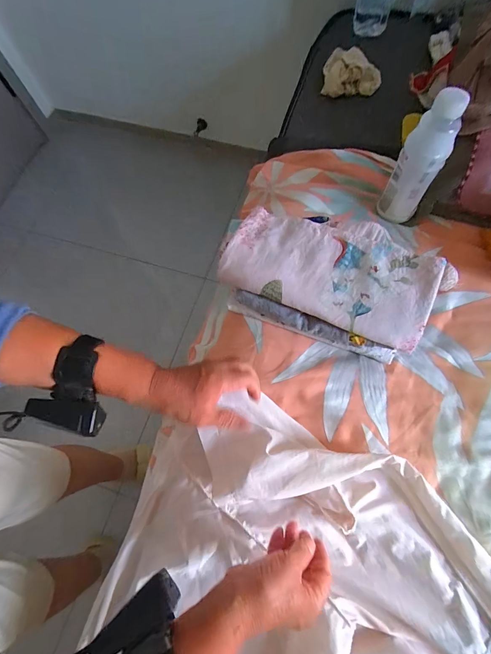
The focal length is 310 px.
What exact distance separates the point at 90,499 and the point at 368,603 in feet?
2.768

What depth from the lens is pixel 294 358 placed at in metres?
0.469

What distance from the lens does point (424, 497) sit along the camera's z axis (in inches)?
15.19

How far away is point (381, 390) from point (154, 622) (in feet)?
1.224

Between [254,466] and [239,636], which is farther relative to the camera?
[254,466]

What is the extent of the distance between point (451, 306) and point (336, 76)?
54.4 centimetres

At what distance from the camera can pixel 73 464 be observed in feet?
2.343

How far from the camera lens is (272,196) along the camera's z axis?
22.80 inches

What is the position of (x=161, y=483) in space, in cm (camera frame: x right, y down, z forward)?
(-12.2, 22.8, 44.3)

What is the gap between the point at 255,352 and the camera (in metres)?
0.470

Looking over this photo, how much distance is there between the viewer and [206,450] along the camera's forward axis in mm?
401

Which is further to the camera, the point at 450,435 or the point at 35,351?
the point at 450,435

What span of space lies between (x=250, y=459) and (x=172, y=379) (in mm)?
142

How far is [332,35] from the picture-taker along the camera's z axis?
75.2 centimetres

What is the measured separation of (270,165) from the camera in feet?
1.998

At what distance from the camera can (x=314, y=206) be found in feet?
1.821

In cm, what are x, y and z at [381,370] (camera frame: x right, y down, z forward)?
(20.4, 6.6, 45.8)

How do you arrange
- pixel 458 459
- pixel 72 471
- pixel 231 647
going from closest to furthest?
pixel 231 647 < pixel 458 459 < pixel 72 471

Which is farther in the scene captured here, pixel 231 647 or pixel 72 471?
pixel 72 471

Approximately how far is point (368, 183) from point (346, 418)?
437mm

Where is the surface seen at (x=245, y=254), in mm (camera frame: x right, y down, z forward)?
(0, -105, 454)

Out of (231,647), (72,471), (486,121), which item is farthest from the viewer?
(72,471)

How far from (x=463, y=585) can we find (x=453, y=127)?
587 millimetres
